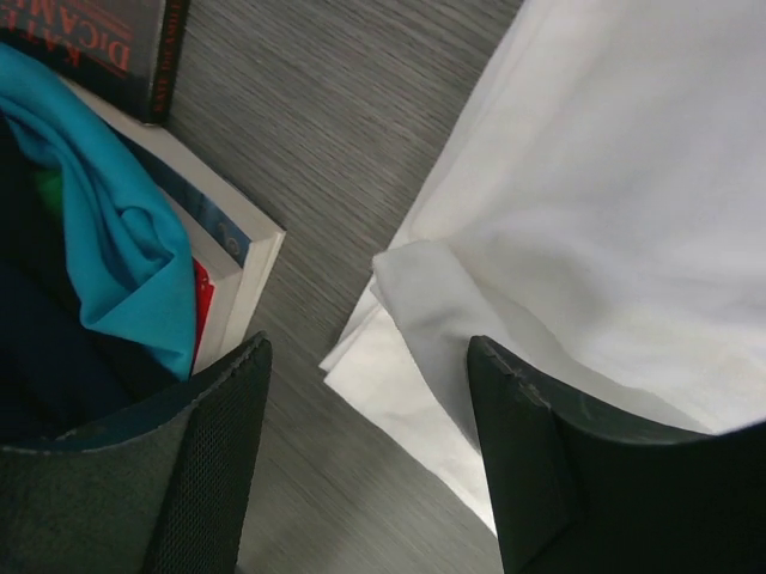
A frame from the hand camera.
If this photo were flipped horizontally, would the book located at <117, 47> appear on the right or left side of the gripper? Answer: Right.
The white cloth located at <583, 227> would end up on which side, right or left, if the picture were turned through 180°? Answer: Left.
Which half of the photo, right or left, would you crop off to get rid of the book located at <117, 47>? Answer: Left.
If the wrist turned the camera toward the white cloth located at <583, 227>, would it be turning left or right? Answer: Right.
